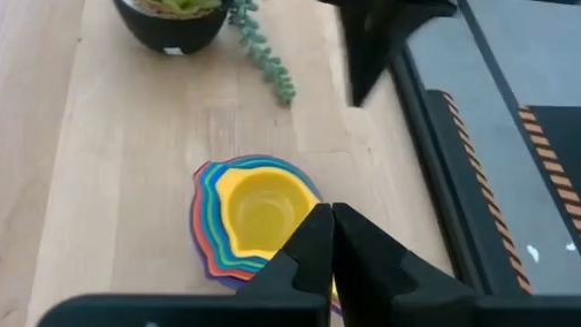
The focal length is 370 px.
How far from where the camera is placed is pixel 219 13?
1.016 ft

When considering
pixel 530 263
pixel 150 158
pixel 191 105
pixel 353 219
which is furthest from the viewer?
pixel 530 263

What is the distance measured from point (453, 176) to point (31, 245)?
0.321 metres

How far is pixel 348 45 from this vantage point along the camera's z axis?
0.212m

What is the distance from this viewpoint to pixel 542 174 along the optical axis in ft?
4.828

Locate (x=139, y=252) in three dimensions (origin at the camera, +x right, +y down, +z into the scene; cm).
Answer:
(-10.4, 6.1, 25.9)

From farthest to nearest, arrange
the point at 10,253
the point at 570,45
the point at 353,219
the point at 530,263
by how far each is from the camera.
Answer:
the point at 570,45
the point at 530,263
the point at 10,253
the point at 353,219

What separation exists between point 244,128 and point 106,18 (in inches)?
6.84

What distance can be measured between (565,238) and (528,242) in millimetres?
163

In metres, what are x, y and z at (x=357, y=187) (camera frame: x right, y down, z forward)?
(0.056, 0.020, 0.315)

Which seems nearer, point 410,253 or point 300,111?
point 410,253

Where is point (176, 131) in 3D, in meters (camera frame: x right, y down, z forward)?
(-0.094, -0.026, 0.307)

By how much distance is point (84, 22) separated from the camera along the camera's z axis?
34.1cm

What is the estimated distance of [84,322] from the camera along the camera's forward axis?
0.119 feet

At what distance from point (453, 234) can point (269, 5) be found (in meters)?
0.293

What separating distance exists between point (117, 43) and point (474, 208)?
1.133 ft

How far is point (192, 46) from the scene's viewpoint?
12.82 inches

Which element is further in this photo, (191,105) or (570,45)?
(570,45)

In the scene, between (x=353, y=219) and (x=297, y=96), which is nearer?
(x=353, y=219)

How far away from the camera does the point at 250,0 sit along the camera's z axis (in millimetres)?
350

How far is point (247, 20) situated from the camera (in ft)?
1.101

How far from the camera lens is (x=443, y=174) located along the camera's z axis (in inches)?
12.56

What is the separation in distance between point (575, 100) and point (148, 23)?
2038 millimetres
